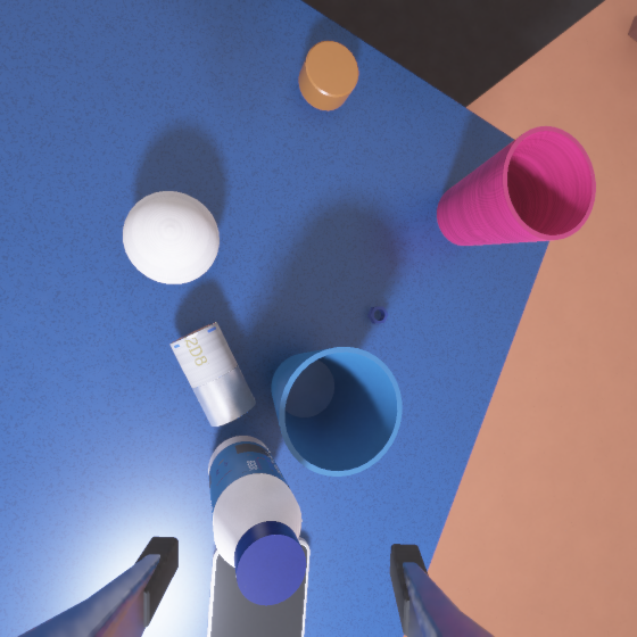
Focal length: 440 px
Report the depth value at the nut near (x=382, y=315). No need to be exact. 34 centimeters
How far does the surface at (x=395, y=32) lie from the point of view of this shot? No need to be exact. 64 centimeters
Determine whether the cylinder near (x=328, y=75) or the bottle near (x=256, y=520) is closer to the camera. the bottle
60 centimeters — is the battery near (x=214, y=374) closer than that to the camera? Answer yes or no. yes
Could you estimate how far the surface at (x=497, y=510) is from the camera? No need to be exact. 111 centimeters
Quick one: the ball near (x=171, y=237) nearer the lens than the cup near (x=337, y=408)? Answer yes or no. yes
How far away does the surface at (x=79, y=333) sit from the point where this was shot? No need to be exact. 28 centimeters
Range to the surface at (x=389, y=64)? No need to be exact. 34 centimeters
